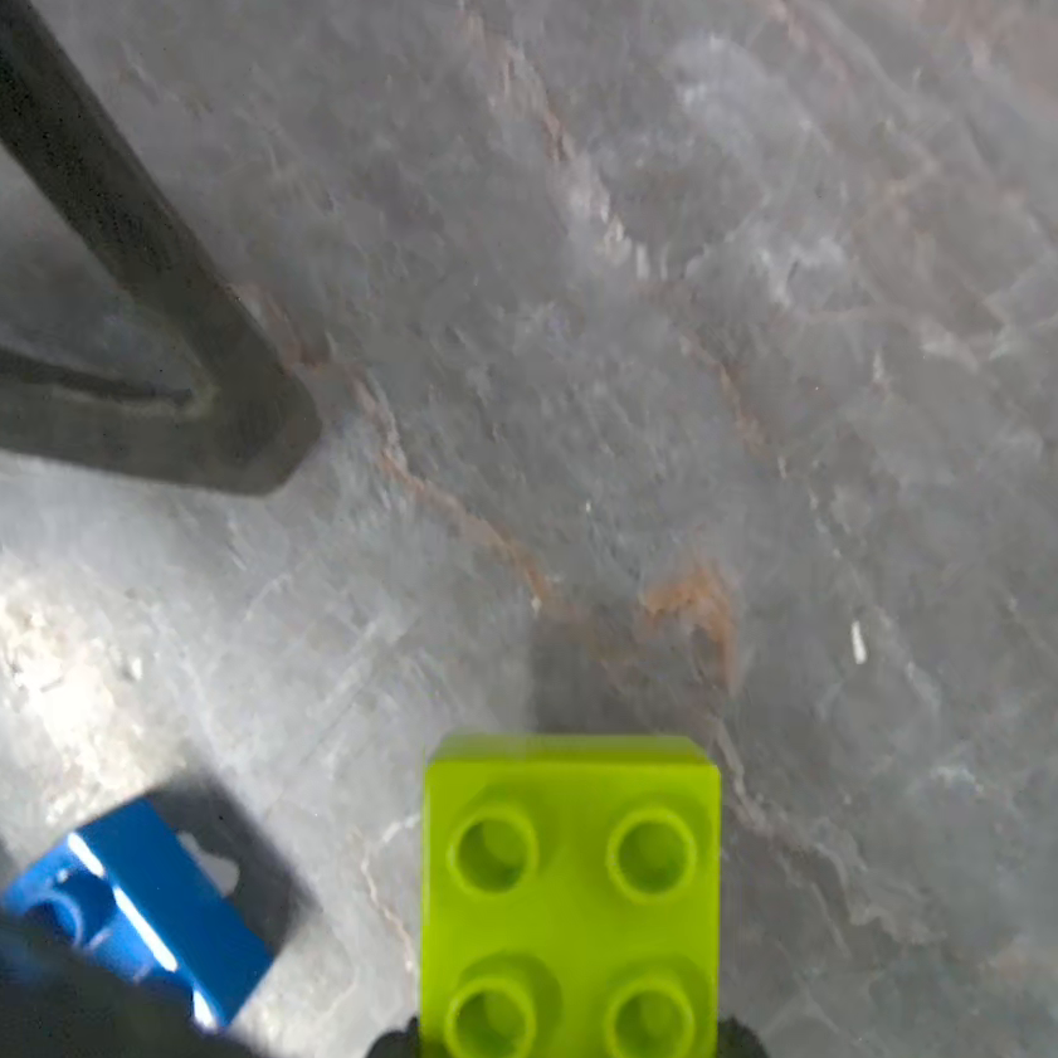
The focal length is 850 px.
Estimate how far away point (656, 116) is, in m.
0.132
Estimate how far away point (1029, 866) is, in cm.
13.3
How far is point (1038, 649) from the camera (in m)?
0.133
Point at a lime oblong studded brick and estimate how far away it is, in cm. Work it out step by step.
Pixel: (574, 832)
Endpoints: (422, 1041), (714, 1045)
Size in the image = sqrt((714 - 422)^2 + (1045 - 1041)^2) = 292 px
True size ≈ 3.0 cm
Depth = focal length * true size / size in the image = 850 * 3.0 / 292 = 8.7 cm
